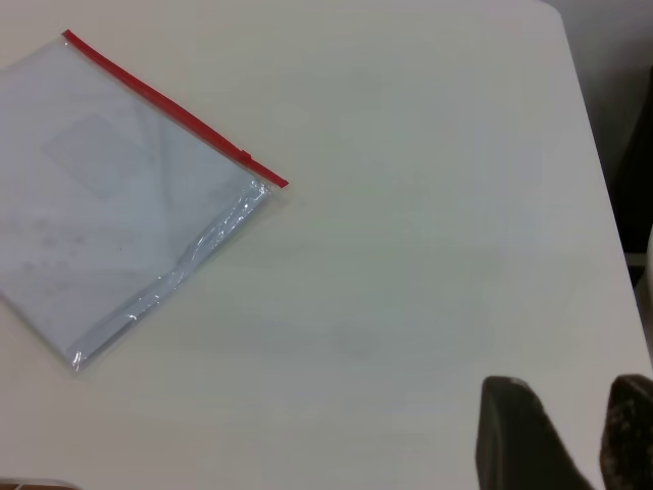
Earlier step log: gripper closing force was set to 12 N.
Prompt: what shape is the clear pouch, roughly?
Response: roughly rectangular

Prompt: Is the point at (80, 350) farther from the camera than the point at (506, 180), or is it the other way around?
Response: the point at (506, 180)

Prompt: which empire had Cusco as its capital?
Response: Cusco was the capital of the Inca Empire.

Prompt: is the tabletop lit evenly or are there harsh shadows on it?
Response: The tabletop is lit fairly evenly, with no harsh shadows.

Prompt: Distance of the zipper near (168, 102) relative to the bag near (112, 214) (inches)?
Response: ~5.4 inches

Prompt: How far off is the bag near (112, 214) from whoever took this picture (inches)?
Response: ~21.6 inches

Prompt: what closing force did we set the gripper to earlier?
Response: The gripper closing force was set to 12 N.

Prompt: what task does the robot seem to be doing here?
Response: probably handling a zip pouch

